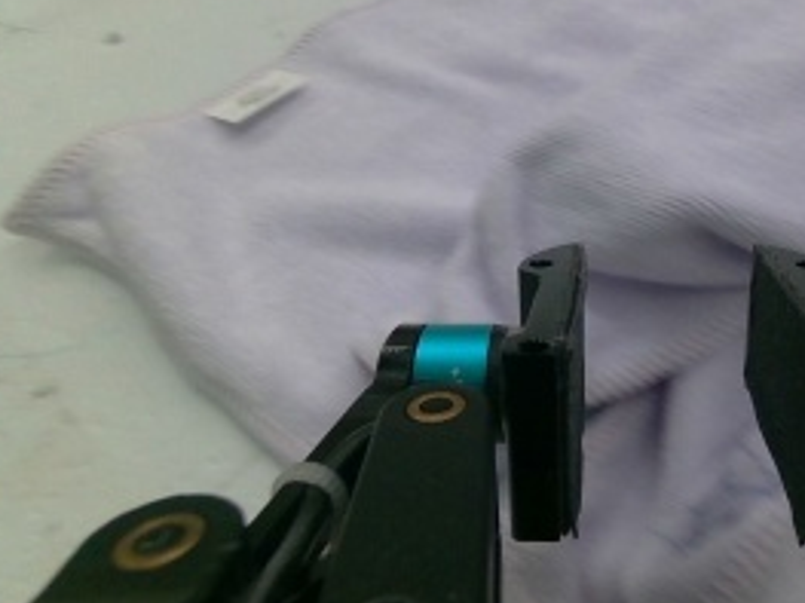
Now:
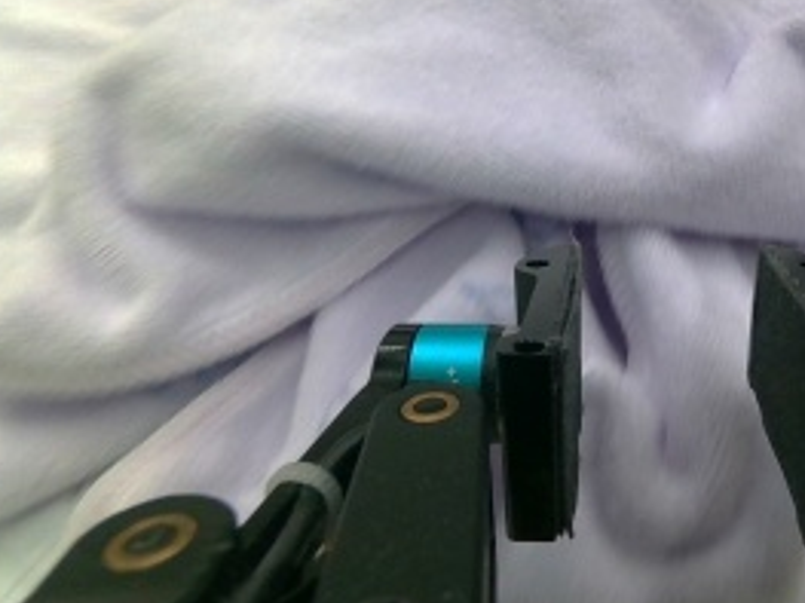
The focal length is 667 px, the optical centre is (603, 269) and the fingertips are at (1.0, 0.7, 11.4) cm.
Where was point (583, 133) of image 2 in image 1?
out of view
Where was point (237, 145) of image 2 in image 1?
[648, 222]
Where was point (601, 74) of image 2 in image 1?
out of view
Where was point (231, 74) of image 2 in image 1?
[640, 157]
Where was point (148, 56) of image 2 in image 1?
[566, 134]
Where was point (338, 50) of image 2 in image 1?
[730, 143]
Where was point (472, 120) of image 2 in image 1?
out of view
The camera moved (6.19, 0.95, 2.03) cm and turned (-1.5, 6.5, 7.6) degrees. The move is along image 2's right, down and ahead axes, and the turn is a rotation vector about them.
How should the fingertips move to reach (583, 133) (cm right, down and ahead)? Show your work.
Same point in image 1: out of view, so can't triangulate
Depth by eye ≈ 13.9 cm
Right of the camera = (x − centre x) × depth ÷ focal length = (583 − 603) × 13.9 ÷ 667 = -0.4 cm
Down from the camera = (y − centre y) × depth ÷ focal length = (133 − 269) × 13.9 ÷ 667 = -2.8 cm
Offset = (right, down, depth) − fingertips = (-0.4, -2.8, 13.9) − (1.0, 0.7, 11.4) = (-1.4, -3.5, 2.5) cm
Would closing now pinch that exact spot? no
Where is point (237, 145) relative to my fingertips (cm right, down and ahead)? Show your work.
Same point in image 1: (648, 222)
Lens distortion: small
Corrected for the turn = (648, 222) rotated by (1.5, -6.5, -7.6) degrees = (565, 204)
Parallax in x = 565 − 237 = 328 px
Pixels from centre = 565 − 603 = -38 px
Depth = (focal length × move right − pixels from centre × move ahead) ÷ parallax = (667 × 6.19 − (-38) × 2.03) ÷ 328 = (4128.73 − (-77.14)) ÷ 328 = 4205.87 ÷ 328 = 12.8 cm
Right of the camera = (x − centre x) × depth ÷ focal length = (237 − 603) × 12.8 ÷ 667 = -7.0 cm
Down from the camera = (y − centre y) × depth ÷ focal length = (145 − 269) × 12.8 ÷ 667 = -2.4 cm
Offset = (right, down, depth) − fingertips = (-7.0, -2.4, 12.8) − (1.0, 0.7, 11.4) = (-8.0, -3.1, 1.4) cm
Would closing now pinch that exact spot? no
